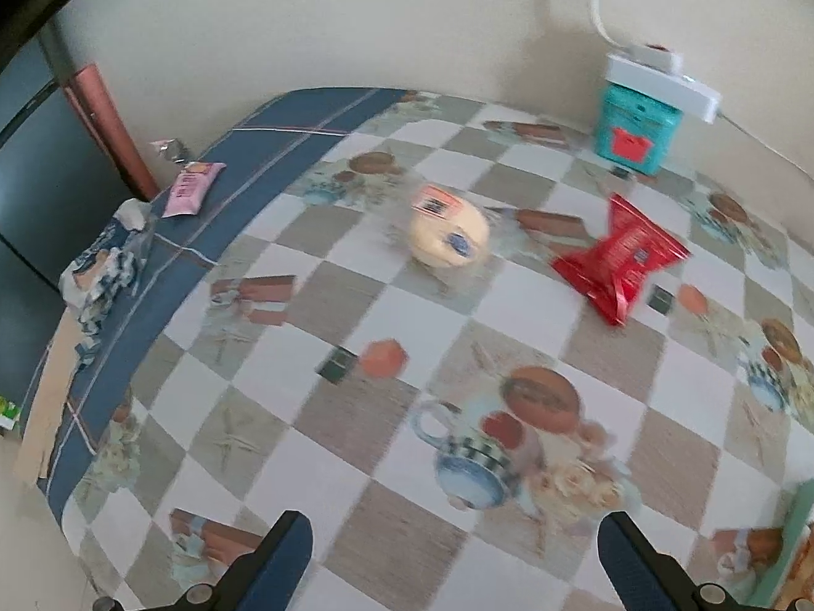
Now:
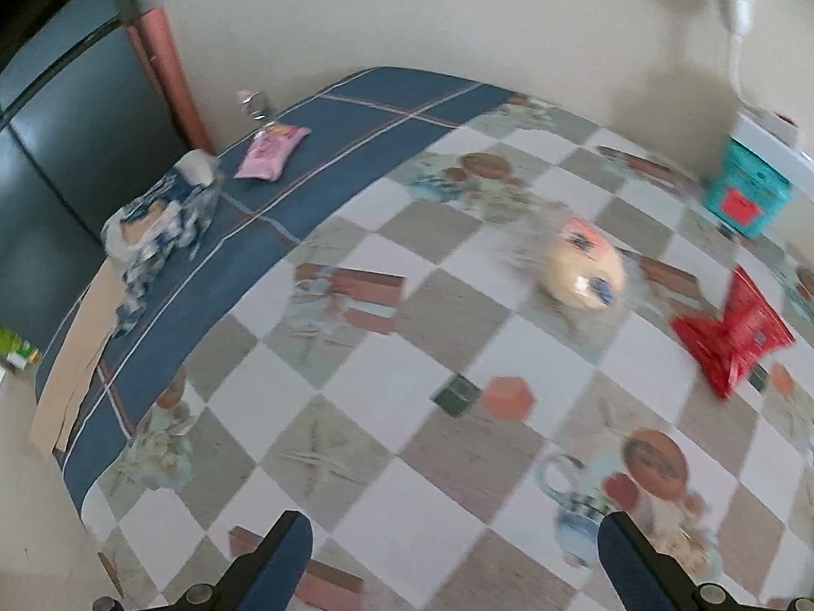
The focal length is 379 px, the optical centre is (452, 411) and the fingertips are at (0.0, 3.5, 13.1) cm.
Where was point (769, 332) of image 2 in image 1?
[652, 248]
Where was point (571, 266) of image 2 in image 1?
[427, 230]
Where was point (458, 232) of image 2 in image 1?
[341, 226]
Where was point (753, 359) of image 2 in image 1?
[640, 278]
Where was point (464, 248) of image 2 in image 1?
[346, 238]
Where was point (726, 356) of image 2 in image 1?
[607, 281]
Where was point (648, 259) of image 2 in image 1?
[526, 211]
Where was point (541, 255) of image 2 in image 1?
[403, 227]
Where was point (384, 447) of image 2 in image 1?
[280, 420]
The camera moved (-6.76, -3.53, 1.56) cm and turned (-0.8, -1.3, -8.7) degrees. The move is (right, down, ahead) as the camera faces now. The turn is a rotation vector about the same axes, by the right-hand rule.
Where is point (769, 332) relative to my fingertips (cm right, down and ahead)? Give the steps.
Match in image 1: (652, 248)
Lens distortion: too large to triangulate
Depth ≈ 19.2 cm
Right of the camera ≈ 22.2 cm
Down from the camera ≈ -5.5 cm
Offset = (right, down, depth) - fingertips = (22.2, -5.5, 19.2) - (0.0, 3.5, 13.1) = (22.2, -9.0, 6.1) cm
Would the fingertips close on that exact spot? no
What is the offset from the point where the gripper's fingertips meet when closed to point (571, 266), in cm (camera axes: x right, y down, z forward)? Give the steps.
Match in image 1: (427, 230)
Lens distortion: too large to triangulate
Depth ≈ 21.7 cm
Right of the camera ≈ 7.5 cm
Down from the camera ≈ -9.1 cm
Offset = (right, down, depth) - fingertips = (7.5, -9.1, 21.7) - (0.0, 3.5, 13.1) = (7.5, -12.6, 8.6) cm
Would the fingertips close on that exact spot? no
